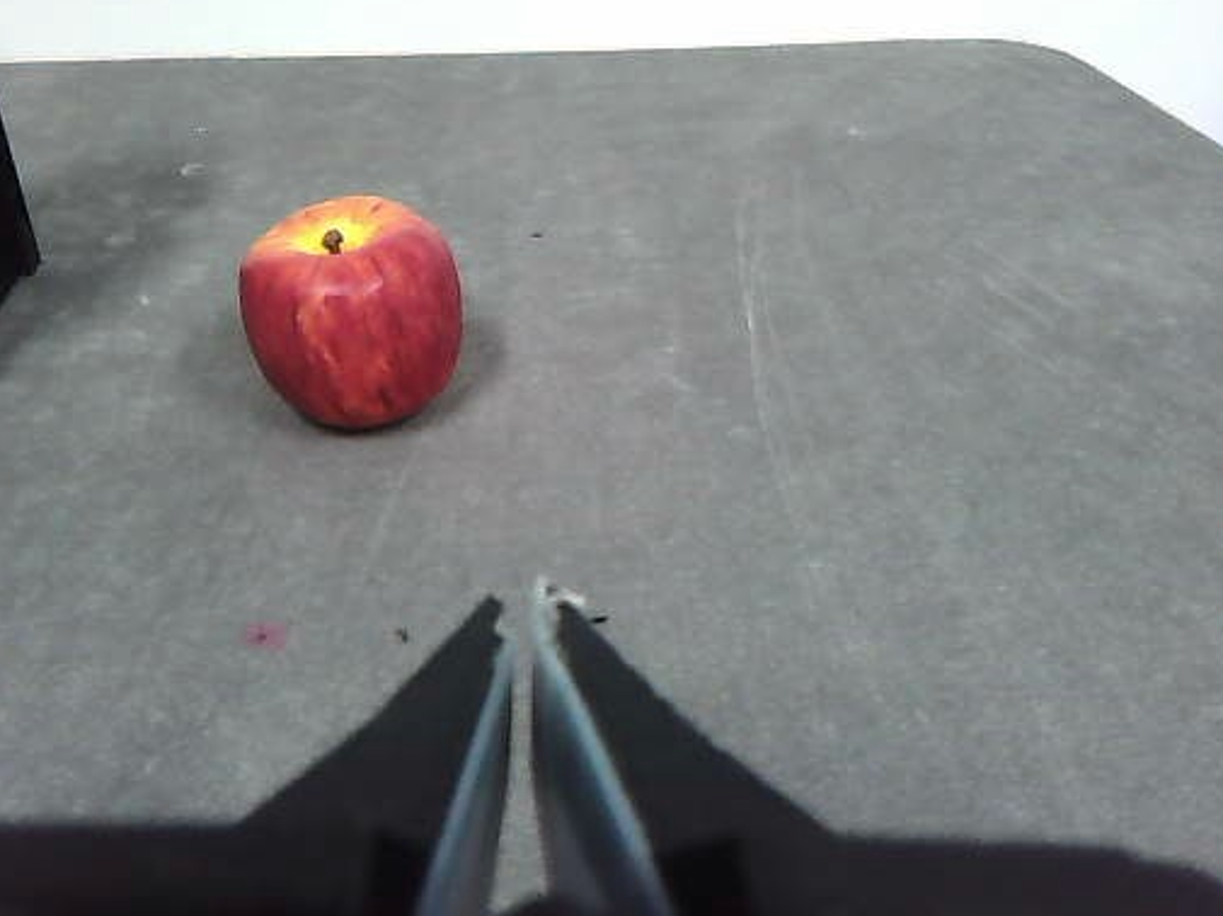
which direction does the apple have to move sideways to be centered in the pic?
right

Is the apple less broad than 0.037 metres?
No

